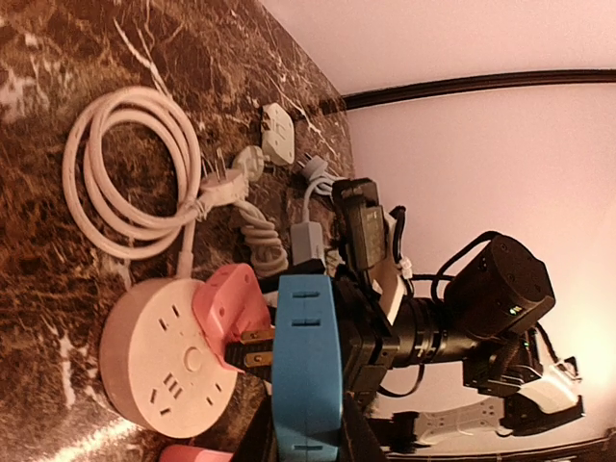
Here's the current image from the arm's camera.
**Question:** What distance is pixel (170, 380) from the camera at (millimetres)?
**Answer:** 164 mm

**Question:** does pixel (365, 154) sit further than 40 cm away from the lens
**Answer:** Yes

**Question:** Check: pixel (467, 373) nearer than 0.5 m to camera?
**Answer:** Yes

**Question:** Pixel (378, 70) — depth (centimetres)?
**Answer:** 67.2 cm

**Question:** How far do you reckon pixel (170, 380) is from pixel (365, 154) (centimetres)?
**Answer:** 75.9 cm

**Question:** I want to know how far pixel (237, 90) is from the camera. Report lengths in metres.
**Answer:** 0.303 m

